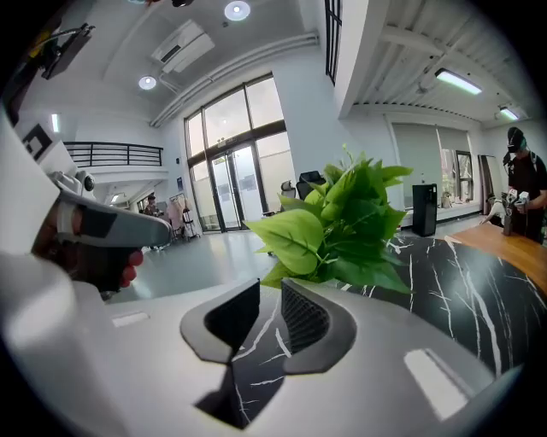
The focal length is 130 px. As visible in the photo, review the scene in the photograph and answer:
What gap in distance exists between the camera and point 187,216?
3584 mm

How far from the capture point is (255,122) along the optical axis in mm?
2957

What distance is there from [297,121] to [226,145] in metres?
2.04

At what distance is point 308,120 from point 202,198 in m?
3.81

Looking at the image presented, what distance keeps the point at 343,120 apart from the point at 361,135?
51.0 centimetres

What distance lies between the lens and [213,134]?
3365 millimetres

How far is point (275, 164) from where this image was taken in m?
3.15

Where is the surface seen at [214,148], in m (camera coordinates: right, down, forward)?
(-1.804, -2.099, 3.445)

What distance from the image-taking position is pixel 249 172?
340.0 cm

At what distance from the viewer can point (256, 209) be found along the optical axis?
3.58 m

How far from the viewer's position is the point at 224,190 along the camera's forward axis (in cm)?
373.6

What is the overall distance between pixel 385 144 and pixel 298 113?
2040 mm

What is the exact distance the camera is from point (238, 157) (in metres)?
3.39

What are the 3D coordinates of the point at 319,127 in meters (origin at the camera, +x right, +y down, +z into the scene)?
(0.987, -1.946, 2.389)

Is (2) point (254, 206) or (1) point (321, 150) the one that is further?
(2) point (254, 206)

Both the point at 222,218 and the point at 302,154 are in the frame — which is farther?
the point at 222,218

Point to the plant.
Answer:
(343, 225)

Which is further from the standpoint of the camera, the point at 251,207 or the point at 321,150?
the point at 251,207
